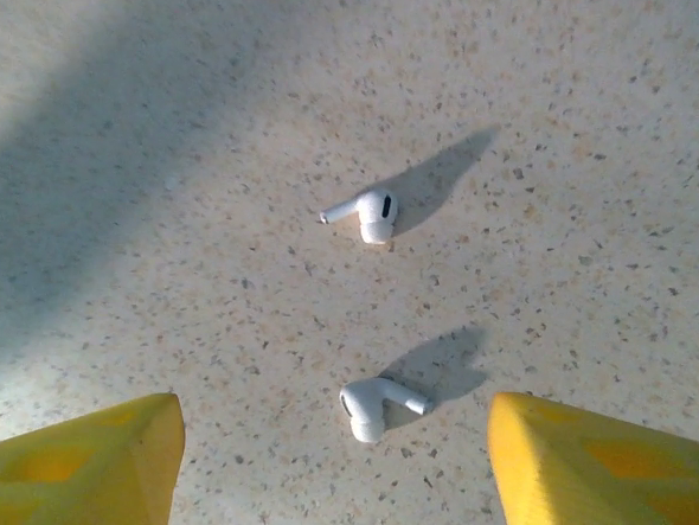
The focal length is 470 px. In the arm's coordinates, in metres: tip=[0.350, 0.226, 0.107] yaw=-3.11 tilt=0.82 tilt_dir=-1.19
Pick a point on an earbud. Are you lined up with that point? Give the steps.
Earbud: pixel (364, 397)
Spot straight below the gripper: (412, 404)
Gap right in the picture: about -0.016 m
Gap up in the picture: about 0.003 m
Picture right, in the arm's axes = (cos(yaw), sin(yaw)) = (cos(-3.11), sin(-3.11)) = (-1.000, -0.032)
Picture up, in the arm's axes = (-sin(yaw), cos(yaw)) = (0.032, -1.000)
Move = gap right * picture right + gap up * picture up = -0.016 * (-1.000, -0.032) + 0.003 * (0.032, -1.000) = (0.016, -0.002) m
Goal = tip + move = (0.350, 0.226) + (0.016, -0.002) = (0.366, 0.224) m
Distance to move = sqrt(0.016^2 + (-0.002)^2) = 0.016 m
Lined up (within 0.02 m)? 0.016 < 0.02, so yes
